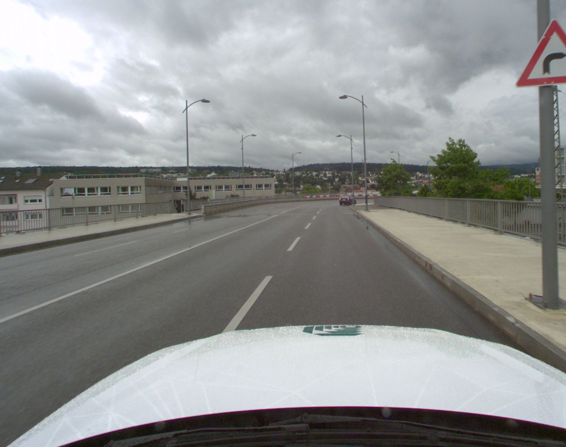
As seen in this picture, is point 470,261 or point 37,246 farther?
point 37,246

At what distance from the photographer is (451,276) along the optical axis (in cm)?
548

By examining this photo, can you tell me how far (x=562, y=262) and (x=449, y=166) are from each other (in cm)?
2388

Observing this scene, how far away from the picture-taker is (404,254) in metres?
8.27

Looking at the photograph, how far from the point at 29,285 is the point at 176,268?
7.78 feet

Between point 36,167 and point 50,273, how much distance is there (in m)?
73.8

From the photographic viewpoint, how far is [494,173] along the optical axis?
1021 inches

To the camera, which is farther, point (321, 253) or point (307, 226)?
point (307, 226)

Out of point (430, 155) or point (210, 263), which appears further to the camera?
point (430, 155)

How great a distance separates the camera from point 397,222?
48.7ft

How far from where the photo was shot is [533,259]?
20.0ft

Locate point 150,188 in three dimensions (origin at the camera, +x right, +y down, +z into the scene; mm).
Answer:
(-24382, -6750, 70345)

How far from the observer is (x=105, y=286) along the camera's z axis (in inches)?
256

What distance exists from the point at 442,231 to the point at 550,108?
48.0 ft

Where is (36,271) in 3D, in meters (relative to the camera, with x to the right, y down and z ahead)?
(-5.11, 0.95, 8.35)

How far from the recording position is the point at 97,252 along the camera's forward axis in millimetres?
10899

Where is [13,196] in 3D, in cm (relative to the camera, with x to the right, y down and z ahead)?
(-4492, -483, 6637)

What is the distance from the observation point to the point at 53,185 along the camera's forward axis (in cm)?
6521

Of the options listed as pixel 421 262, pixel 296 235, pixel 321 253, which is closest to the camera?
pixel 421 262

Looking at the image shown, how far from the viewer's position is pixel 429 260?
6.72m

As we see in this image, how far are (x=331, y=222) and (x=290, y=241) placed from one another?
7311 millimetres

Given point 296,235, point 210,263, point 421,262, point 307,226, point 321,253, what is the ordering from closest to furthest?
point 421,262 → point 210,263 → point 321,253 → point 296,235 → point 307,226

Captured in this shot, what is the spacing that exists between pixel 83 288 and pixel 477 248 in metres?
7.61
